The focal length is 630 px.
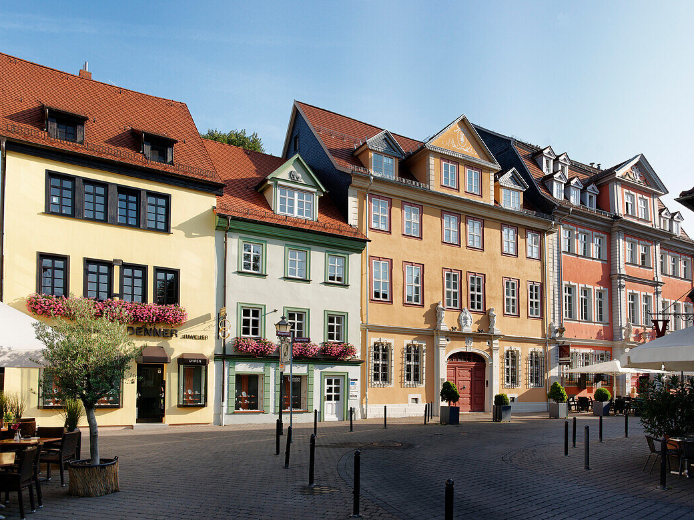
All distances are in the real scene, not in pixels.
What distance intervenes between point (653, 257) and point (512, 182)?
13.7m

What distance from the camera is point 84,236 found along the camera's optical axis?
22226 millimetres

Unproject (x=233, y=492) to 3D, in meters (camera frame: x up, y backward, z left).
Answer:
(-4.11, -11.08, 2.00)

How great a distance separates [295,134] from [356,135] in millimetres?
3466

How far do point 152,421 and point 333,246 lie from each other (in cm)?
1049

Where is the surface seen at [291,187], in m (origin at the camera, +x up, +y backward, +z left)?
(3.24, -27.72, 2.47)

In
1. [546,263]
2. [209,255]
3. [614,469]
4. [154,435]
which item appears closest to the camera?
[614,469]

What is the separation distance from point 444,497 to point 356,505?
2190 millimetres

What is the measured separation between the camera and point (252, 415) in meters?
24.9

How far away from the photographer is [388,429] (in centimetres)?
2269

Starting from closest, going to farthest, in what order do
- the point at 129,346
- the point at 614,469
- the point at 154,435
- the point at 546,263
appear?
the point at 129,346 → the point at 614,469 → the point at 154,435 → the point at 546,263

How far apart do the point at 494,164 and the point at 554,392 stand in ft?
41.3

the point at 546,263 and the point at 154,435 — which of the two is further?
the point at 546,263

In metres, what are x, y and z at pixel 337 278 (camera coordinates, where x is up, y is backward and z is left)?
(-0.83, -28.21, 0.40)

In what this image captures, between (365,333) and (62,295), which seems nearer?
(62,295)

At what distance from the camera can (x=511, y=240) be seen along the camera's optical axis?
3506cm

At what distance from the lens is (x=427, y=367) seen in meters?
30.6

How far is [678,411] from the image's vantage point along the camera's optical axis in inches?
541

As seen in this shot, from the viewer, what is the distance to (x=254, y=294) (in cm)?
2564

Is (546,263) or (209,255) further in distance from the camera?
(546,263)

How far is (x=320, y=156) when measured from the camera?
103 ft

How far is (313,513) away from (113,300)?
14677 mm

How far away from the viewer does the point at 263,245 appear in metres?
26.2
